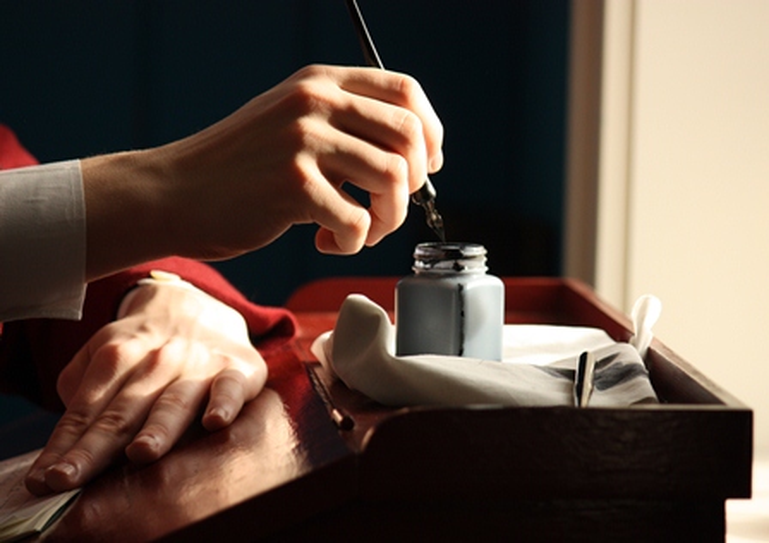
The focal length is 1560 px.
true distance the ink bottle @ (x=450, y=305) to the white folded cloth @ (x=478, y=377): 0.086 m
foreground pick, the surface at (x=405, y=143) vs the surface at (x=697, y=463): The surface at (x=697, y=463)
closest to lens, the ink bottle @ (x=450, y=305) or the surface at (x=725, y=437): The surface at (x=725, y=437)
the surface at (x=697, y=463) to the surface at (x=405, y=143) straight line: 0.224 m
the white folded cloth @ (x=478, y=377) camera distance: 0.729 m
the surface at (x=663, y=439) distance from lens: 0.651 m
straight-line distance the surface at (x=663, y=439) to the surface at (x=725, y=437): 0.026 m
